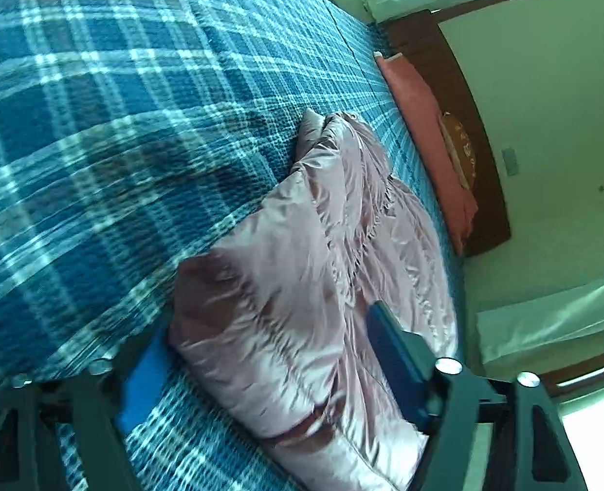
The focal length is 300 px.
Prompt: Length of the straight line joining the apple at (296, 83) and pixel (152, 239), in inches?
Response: I can't answer that: there isn't an apple in the photo.

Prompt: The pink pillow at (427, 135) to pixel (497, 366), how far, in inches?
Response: 40.3 inches

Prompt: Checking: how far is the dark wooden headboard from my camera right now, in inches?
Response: The camera is 52.2 inches from the dark wooden headboard.

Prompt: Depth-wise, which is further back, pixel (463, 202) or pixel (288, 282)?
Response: Pixel (463, 202) is further away.

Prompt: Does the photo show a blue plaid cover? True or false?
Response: true

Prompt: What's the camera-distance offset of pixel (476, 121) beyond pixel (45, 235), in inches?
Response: Pixel (476, 121) is 55.9 inches farther back.

